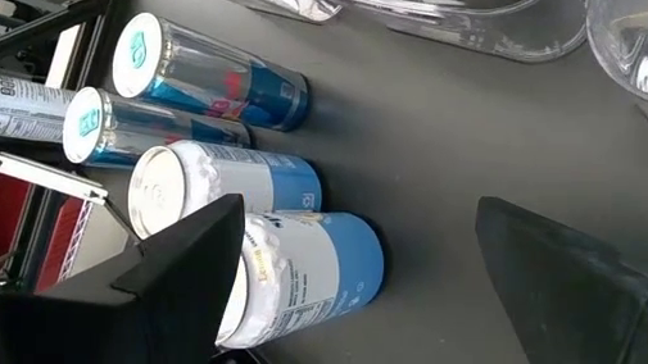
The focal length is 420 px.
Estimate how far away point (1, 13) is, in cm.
242.3
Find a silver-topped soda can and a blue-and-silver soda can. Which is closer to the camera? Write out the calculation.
Silver-topped soda can: pixel (14, 108), depth ≈ 36.1 cm
Blue-and-silver soda can: pixel (180, 69), depth ≈ 24.6 cm
Depths: 24.6 < 36.1
Answer: blue-and-silver soda can
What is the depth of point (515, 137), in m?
0.239
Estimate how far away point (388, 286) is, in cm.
27.6
